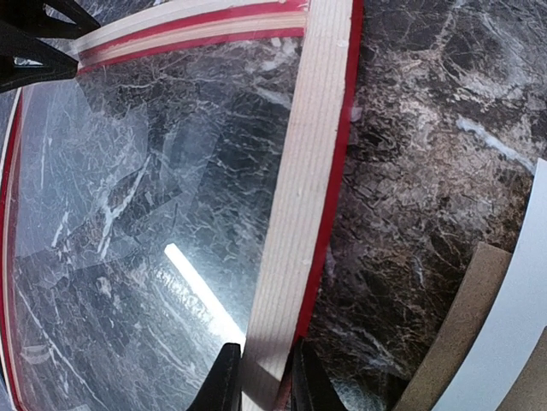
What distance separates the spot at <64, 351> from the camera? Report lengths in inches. 7.0 in
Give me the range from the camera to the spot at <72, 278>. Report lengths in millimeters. 171 mm
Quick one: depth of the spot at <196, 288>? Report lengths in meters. 0.125 m
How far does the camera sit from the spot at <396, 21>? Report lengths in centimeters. 9.5 cm
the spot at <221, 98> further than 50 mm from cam yes
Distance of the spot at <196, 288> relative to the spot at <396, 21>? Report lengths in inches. 5.6 in
